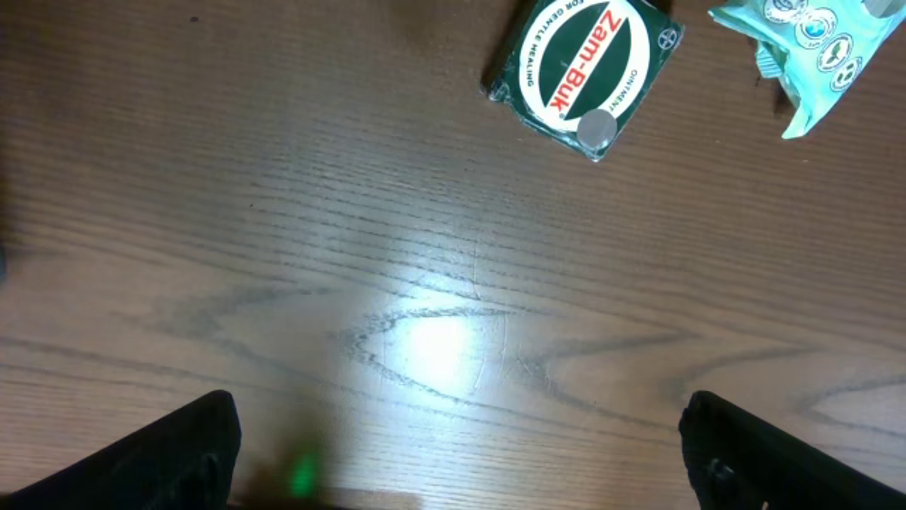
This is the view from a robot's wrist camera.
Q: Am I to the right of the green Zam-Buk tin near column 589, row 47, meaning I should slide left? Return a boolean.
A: false
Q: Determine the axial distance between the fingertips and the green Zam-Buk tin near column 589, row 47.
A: approx. 5.3 inches
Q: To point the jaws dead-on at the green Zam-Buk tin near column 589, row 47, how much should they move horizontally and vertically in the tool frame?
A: 2.2 inches right and 2.6 inches up
